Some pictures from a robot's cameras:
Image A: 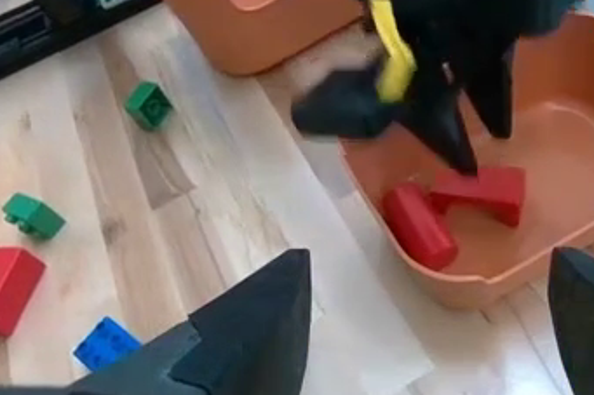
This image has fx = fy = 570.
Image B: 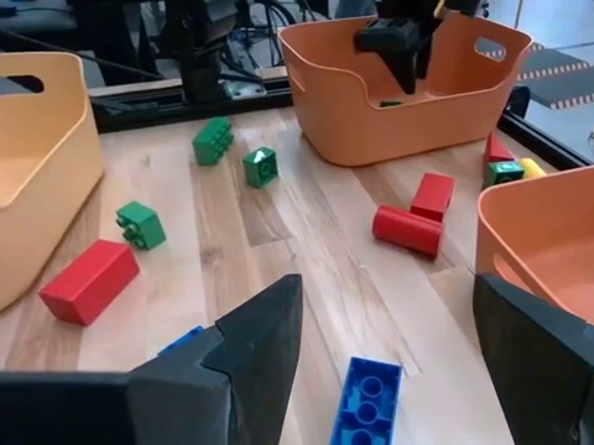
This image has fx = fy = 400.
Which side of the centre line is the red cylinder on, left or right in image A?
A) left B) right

B

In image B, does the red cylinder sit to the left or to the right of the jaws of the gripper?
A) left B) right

B

